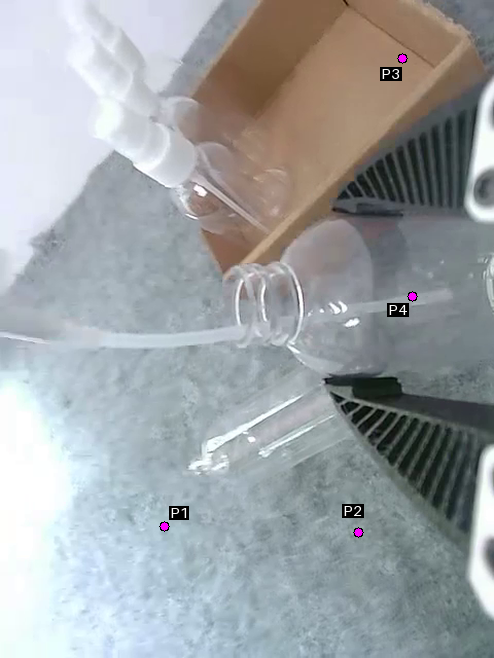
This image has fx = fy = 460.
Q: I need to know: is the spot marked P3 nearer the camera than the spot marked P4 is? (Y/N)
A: N
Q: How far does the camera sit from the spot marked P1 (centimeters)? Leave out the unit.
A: 31.4
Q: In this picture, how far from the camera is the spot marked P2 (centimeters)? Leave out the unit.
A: 23.2
